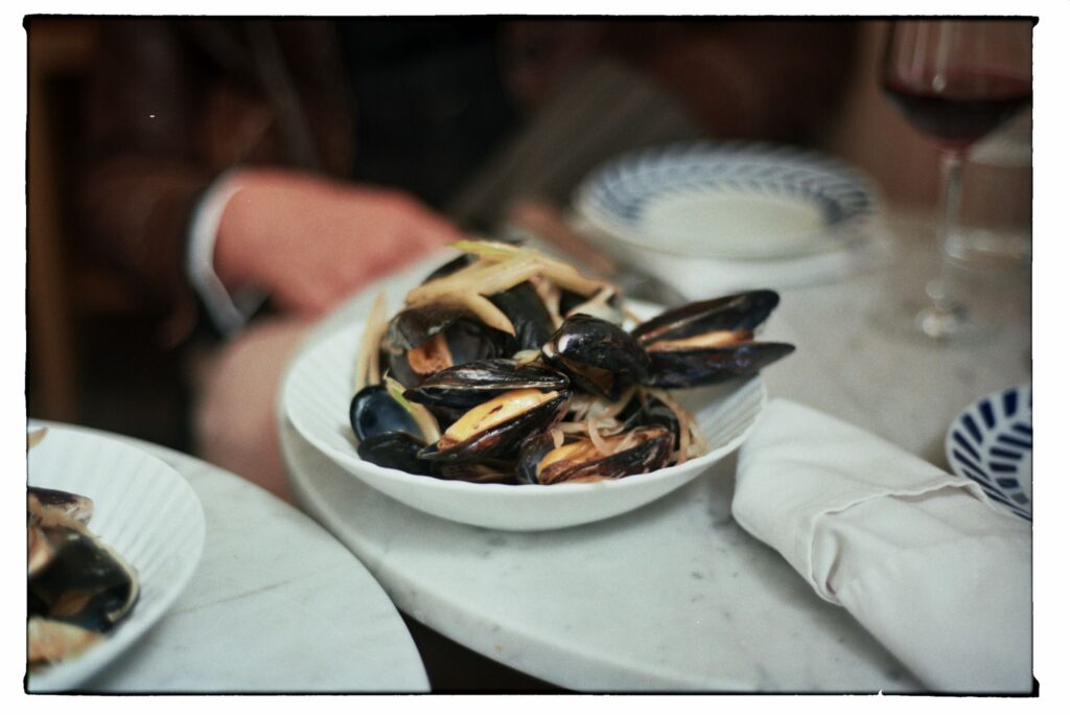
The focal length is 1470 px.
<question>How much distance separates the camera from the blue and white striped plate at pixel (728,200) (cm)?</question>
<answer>104.6</answer>
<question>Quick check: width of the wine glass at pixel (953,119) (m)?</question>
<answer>0.075</answer>
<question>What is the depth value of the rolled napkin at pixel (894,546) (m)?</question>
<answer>0.607</answer>
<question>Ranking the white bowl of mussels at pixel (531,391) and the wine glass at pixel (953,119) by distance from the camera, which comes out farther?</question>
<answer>wine glass</answer>
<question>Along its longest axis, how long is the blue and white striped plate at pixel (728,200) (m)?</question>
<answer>0.210</answer>
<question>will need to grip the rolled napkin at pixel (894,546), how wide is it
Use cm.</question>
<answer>7.0</answer>
